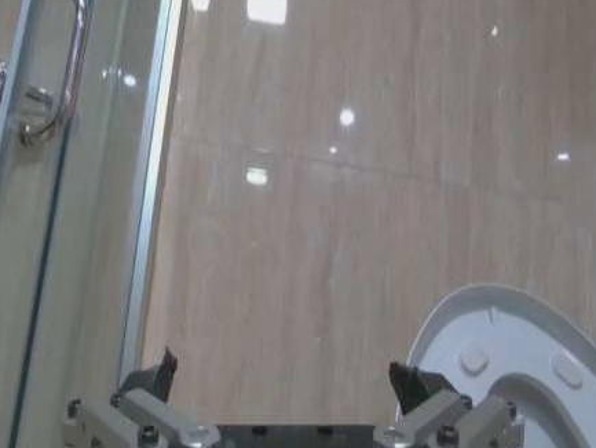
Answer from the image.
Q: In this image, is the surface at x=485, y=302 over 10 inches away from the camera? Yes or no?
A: Yes
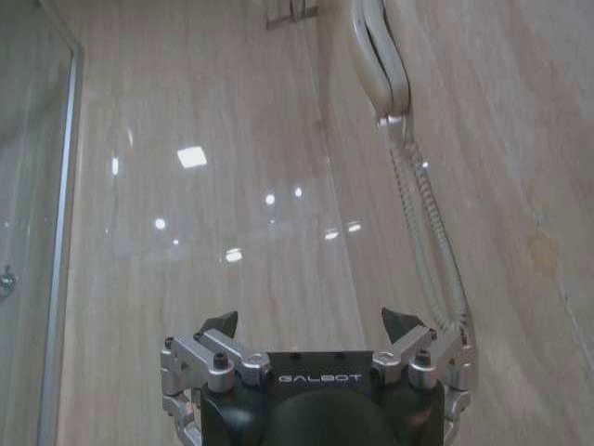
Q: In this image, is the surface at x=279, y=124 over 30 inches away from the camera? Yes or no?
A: Yes
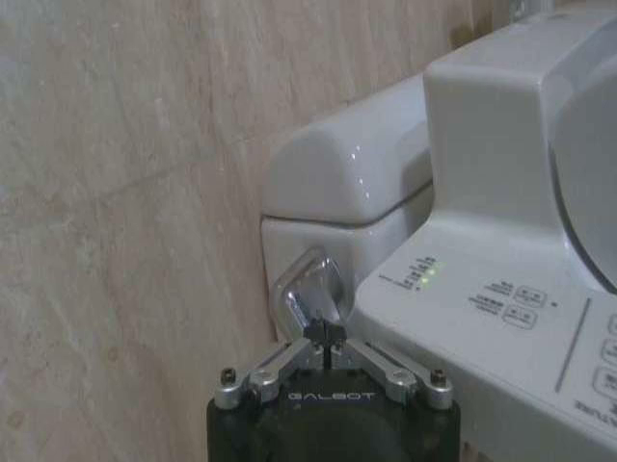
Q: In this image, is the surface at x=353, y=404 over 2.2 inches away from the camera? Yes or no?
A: Yes
